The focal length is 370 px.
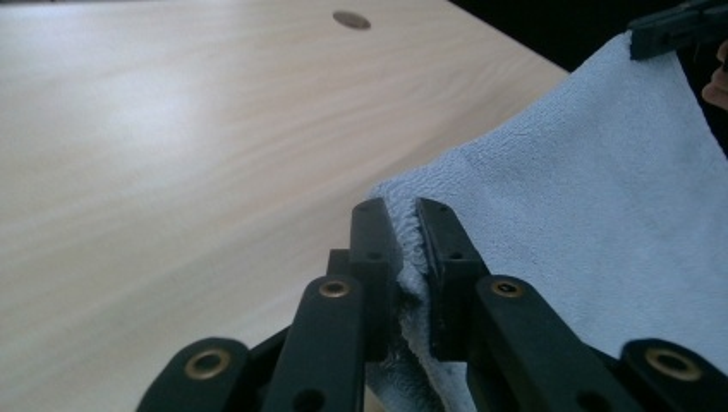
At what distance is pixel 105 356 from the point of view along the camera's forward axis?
0.158 m

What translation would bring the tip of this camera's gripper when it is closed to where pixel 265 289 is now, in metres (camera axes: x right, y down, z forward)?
(-0.063, 0.038, 0.086)

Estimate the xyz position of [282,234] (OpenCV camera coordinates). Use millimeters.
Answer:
(-48, 18, 225)

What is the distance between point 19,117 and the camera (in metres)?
0.226

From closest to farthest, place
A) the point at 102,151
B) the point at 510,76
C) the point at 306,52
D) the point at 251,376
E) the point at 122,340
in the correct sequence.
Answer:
the point at 251,376, the point at 122,340, the point at 102,151, the point at 306,52, the point at 510,76

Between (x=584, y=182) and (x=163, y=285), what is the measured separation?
26.2 cm

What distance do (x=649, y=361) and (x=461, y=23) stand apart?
613 mm

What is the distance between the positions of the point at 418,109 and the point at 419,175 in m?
0.221

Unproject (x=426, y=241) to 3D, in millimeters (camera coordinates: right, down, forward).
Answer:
(16, 9, 95)

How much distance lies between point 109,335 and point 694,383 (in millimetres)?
197

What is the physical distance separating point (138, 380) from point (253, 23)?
35.1 centimetres

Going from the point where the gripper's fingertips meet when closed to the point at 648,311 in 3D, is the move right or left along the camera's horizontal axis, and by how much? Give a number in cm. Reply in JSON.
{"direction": "right", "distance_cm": 17.4}

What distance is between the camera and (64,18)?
0.305 metres

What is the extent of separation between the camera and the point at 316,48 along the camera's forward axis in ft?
1.270

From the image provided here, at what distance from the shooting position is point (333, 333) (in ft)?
0.197

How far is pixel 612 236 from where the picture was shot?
252 mm

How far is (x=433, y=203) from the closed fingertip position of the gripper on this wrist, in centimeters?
1.6

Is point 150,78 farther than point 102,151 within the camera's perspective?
Yes

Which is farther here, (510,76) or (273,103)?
(510,76)

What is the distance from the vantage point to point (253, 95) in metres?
0.306

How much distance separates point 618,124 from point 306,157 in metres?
0.228

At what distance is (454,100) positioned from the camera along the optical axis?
1.311 ft

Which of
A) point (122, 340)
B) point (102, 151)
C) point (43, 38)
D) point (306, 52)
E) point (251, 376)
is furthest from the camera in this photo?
point (306, 52)

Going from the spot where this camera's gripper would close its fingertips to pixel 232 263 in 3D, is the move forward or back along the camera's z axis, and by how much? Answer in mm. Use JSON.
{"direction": "forward", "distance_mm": 91}

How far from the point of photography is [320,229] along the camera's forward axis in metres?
0.235

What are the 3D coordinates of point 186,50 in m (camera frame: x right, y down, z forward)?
(-0.153, -0.134, 0.320)
